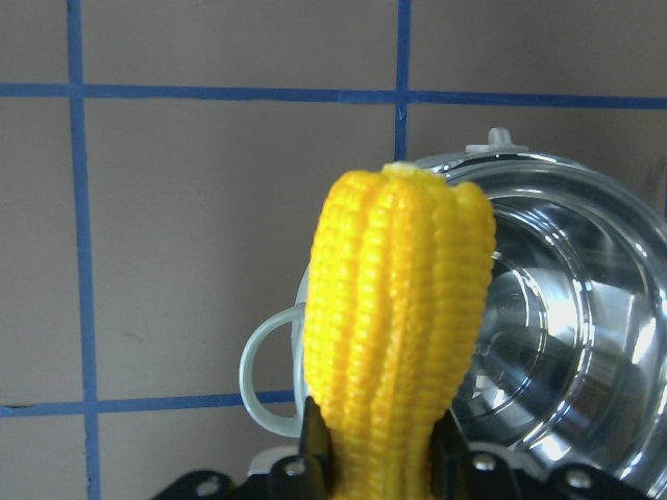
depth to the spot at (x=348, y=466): 0.134m
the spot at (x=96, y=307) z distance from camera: 0.366m
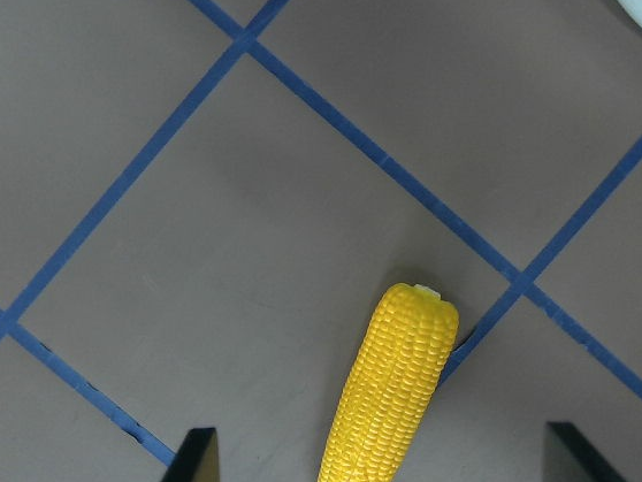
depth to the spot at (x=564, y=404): 0.349m
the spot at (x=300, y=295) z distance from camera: 0.347m
